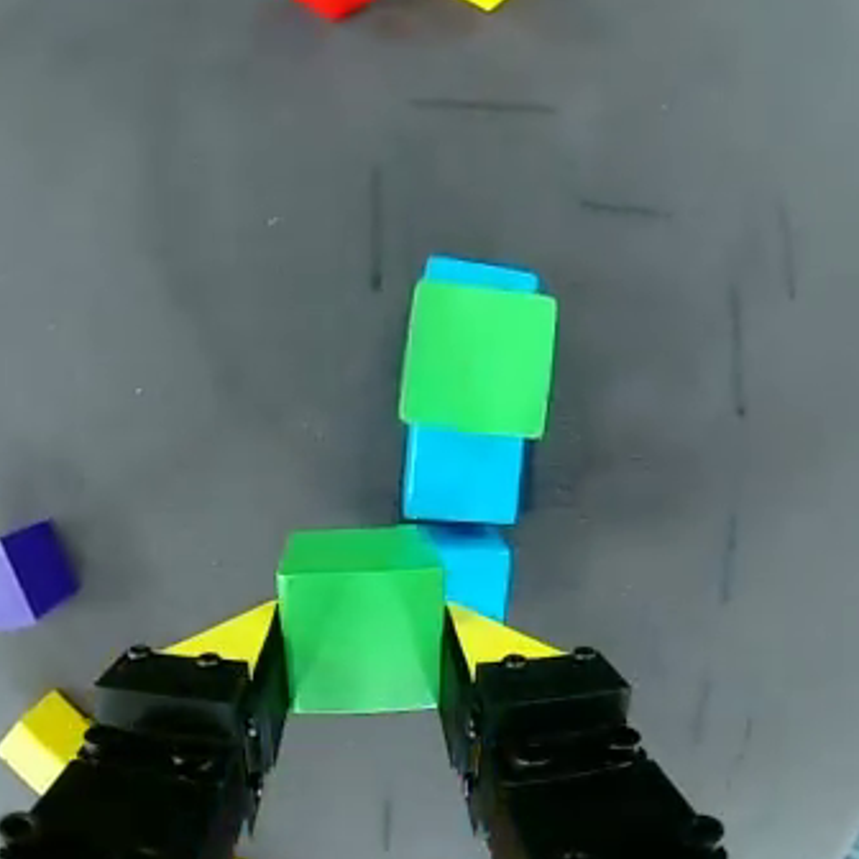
From the image, the width of the green cube at (476, 341) is estimated at 0.029 m.
Measured from the camera, the closer of the purple cube at (16, 579) and the green cube at (476, 341) is the green cube.
